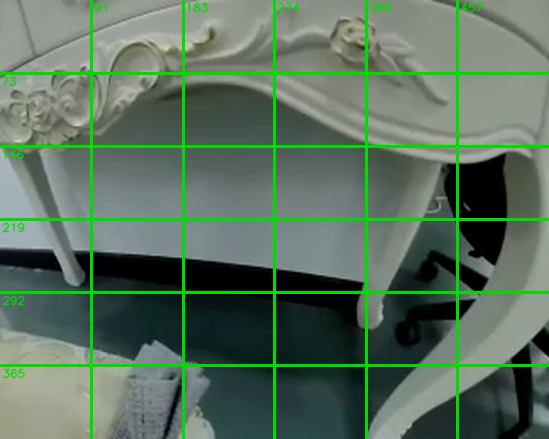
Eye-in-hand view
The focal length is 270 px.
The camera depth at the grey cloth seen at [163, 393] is 7.7 cm.
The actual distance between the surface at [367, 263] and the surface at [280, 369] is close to 35.5 cm.
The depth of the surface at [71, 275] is 72.9 cm.
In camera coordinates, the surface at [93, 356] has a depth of 12.1 cm.
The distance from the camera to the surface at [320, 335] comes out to 71.0 cm.
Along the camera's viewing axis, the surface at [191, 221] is 73.0 cm out.
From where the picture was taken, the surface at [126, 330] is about 63.4 cm away.
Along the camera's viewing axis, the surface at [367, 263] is 75.2 cm out.
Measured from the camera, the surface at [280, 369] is 59.8 cm away.
